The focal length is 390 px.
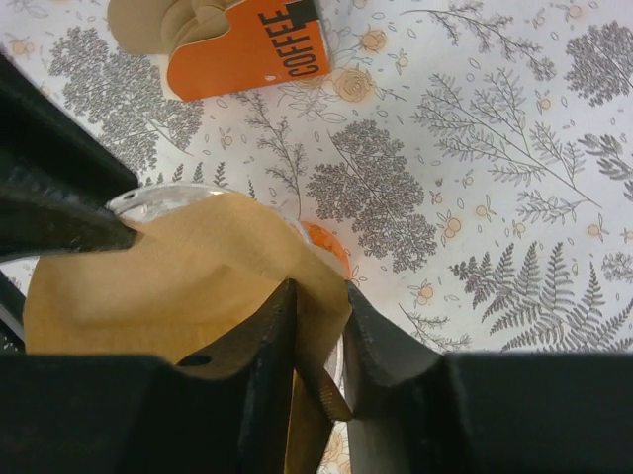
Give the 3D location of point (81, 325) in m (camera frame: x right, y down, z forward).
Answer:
(-0.081, 0.028, 0.129)

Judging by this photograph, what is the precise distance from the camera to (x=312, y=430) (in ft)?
0.391

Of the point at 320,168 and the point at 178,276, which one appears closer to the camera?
the point at 178,276

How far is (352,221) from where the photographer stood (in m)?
0.326

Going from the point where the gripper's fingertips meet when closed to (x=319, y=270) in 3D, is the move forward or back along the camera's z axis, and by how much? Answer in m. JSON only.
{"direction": "back", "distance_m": 0.023}

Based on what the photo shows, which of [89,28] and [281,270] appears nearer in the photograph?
[281,270]

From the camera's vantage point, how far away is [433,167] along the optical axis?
31.6cm

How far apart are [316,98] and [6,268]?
0.332 metres

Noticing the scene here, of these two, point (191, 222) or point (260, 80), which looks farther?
point (260, 80)

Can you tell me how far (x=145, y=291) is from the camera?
0.434 ft

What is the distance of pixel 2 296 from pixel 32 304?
0.335 metres

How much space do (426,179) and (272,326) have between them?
252mm

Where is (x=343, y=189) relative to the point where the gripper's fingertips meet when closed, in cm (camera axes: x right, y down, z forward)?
(2.1, -6.3, 17.6)

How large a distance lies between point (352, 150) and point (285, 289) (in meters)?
0.216

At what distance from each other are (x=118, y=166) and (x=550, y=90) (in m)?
0.320

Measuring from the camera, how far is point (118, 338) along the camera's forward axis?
13.7 cm

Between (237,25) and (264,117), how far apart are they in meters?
0.105

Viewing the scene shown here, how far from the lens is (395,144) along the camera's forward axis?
0.318m

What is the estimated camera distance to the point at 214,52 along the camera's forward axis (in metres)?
0.253

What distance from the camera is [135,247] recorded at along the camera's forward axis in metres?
0.124

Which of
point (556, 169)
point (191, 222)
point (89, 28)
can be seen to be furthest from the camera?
point (89, 28)

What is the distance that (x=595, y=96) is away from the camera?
0.300 meters

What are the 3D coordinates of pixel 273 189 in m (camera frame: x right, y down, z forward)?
(-0.040, -0.044, 0.331)

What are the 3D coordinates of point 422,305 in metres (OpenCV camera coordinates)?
(0.086, 0.054, 0.324)

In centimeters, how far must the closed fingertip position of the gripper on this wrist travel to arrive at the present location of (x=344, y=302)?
2.8

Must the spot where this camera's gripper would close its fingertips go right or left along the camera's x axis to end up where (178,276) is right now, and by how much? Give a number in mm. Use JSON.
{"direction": "left", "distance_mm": 47}

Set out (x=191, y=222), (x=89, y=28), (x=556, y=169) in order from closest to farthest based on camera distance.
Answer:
(x=191, y=222) → (x=556, y=169) → (x=89, y=28)
